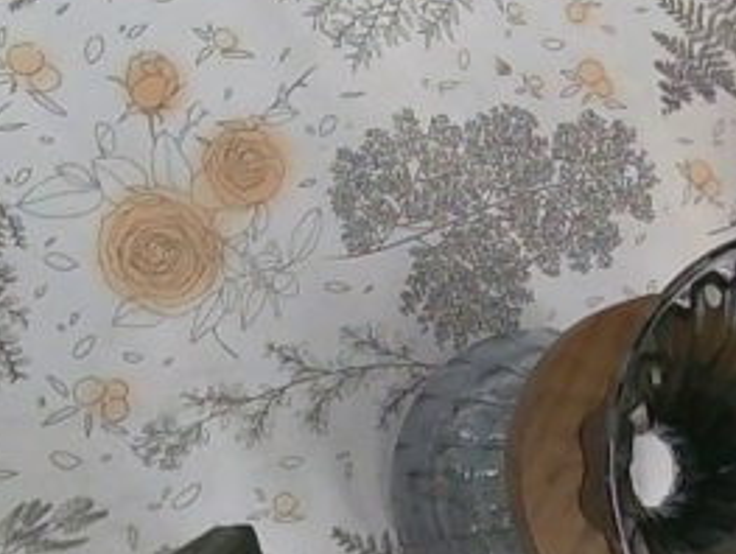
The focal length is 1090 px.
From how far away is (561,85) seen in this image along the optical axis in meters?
0.425

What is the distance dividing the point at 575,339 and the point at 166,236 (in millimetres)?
149

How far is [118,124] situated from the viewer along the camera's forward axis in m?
0.378

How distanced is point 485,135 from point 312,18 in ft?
0.242

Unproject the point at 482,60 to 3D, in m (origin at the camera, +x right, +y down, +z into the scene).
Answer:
(0.044, -0.080, 0.418)

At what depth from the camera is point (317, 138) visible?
39.5cm

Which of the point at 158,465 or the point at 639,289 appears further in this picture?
the point at 639,289

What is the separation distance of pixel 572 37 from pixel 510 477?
0.210m

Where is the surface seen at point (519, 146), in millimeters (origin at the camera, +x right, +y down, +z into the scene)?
(58, -48, 416)

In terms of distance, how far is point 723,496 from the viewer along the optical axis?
30.3 cm

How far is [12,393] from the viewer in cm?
35.3

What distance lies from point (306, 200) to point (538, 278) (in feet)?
0.297

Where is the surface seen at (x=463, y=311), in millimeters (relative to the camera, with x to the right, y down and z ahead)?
(35, 13, 398)

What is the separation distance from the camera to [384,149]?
40.1cm

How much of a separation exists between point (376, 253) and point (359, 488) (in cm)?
8.3

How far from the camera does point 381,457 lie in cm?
38.0

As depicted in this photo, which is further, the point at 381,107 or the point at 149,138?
the point at 381,107

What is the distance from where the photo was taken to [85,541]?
350 millimetres

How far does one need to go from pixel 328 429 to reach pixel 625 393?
0.534 ft

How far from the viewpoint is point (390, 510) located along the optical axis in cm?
37.7
